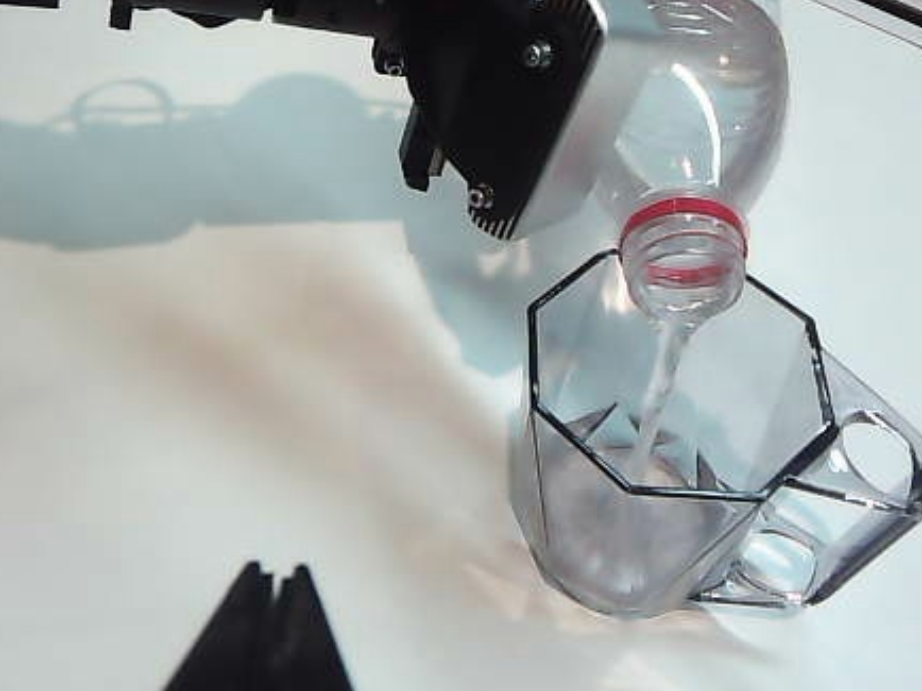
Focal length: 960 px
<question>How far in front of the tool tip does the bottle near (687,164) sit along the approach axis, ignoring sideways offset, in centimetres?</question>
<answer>16.6 cm</answer>
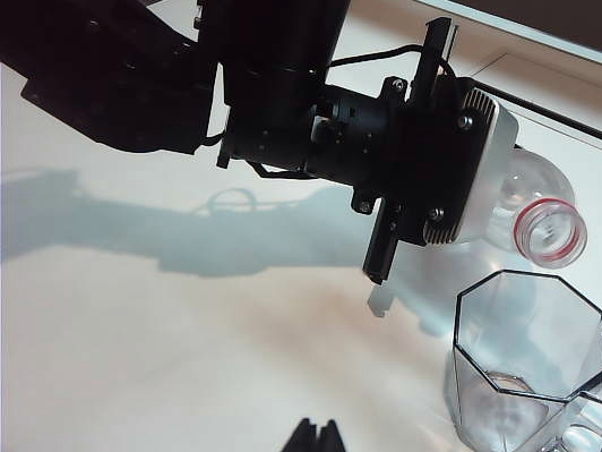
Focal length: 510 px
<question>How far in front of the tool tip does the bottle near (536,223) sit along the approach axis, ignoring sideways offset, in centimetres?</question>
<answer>16.5 cm</answer>
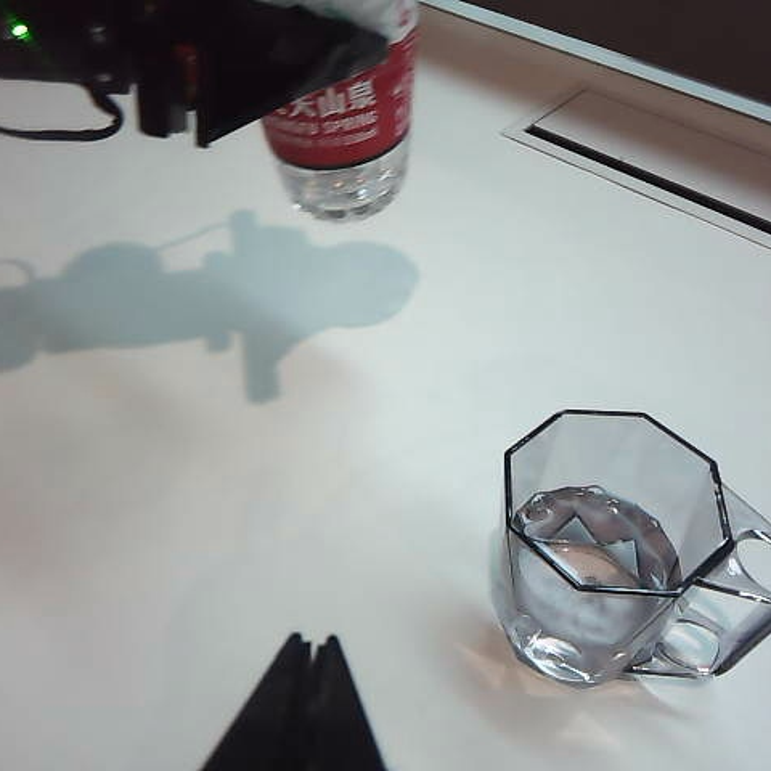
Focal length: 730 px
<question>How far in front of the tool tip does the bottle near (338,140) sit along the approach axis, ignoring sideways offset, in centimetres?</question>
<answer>26.5 cm</answer>
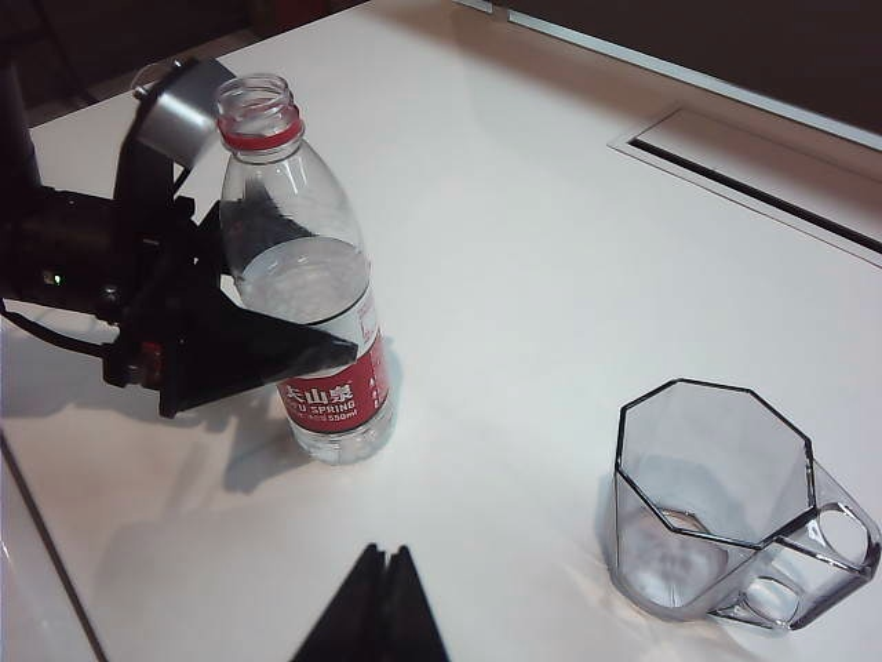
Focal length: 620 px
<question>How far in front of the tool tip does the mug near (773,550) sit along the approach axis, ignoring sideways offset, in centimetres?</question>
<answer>10.4 cm</answer>
